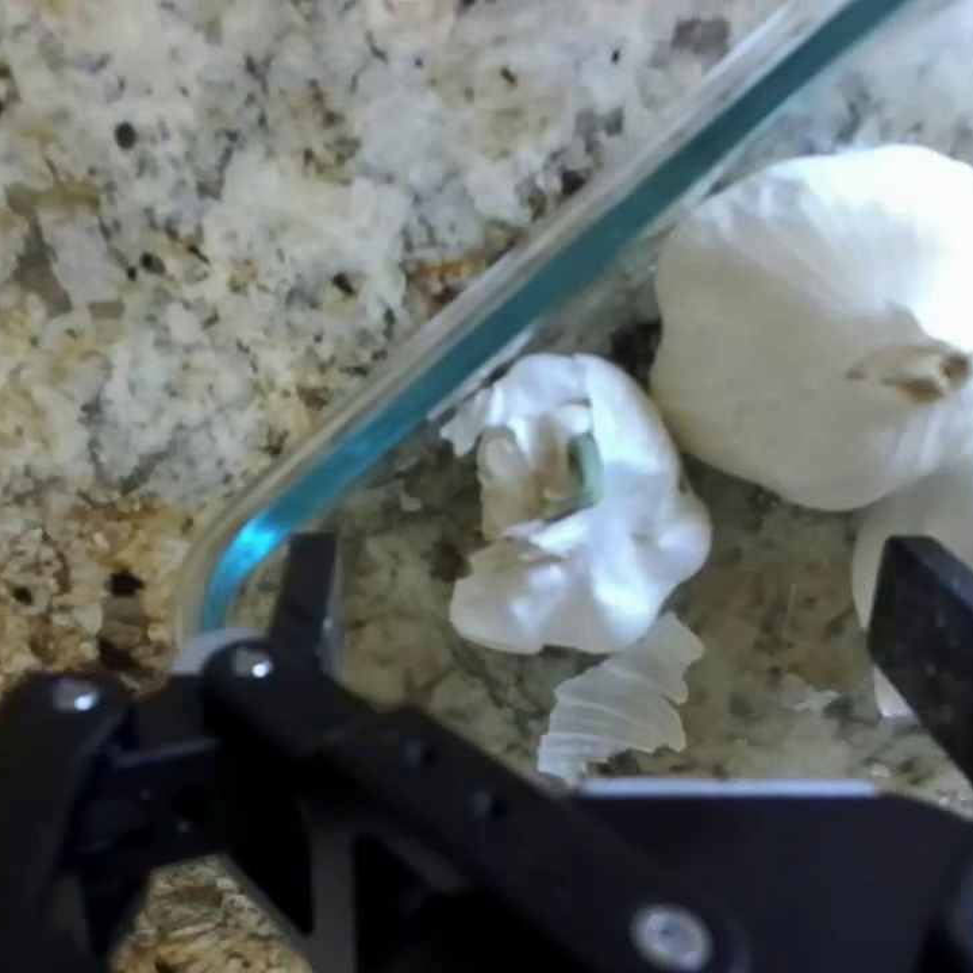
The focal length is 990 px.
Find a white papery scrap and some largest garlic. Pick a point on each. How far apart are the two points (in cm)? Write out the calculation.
White papery scrap: pixel (615, 711), depth ~ 21.2 cm
Largest garlic: pixel (856, 342), depth ~ 14.7 cm
Gap across the image ~ 7.3 cm
Depth gap = 21.2 - 14.7 = 6.5 cm
Total distance = sqrt(gap across the image**2 + depth gap**2) = sqrt(7.3**2 + 6.5**2) = 9.8 cm
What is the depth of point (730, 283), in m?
0.156
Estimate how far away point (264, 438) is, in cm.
20.1
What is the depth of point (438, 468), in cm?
20.0
